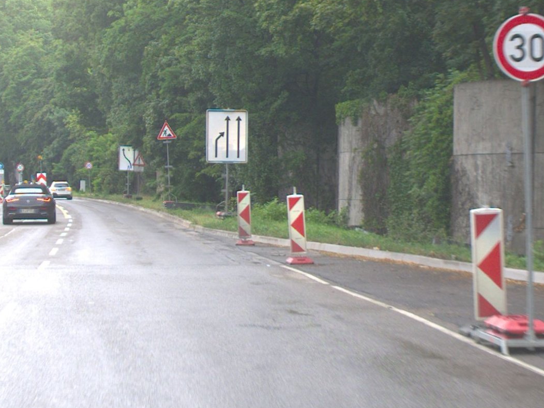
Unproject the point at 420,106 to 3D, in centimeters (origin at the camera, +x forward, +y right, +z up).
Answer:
(5060, 421, 274)

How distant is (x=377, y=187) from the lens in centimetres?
5257

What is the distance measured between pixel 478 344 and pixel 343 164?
52271 mm

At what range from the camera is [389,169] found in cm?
5145

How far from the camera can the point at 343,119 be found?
67.6m

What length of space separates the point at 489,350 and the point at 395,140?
35.3 m

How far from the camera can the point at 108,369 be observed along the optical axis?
14308 mm

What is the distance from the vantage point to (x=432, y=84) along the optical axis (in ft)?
170

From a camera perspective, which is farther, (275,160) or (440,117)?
(275,160)

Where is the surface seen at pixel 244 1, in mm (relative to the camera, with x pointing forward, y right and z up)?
(63726, -988, 7235)

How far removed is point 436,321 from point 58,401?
8.03m

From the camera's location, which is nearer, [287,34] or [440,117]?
[440,117]

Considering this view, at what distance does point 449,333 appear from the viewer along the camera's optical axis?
1832 cm

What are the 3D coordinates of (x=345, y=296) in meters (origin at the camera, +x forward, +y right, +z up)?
(24.01, 0.99, -1.24)

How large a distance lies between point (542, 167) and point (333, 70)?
3122 centimetres

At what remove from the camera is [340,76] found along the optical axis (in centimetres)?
7287

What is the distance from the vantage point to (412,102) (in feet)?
167

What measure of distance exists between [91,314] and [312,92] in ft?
167

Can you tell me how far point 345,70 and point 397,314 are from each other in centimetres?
4962

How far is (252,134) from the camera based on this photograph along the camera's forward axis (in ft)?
178
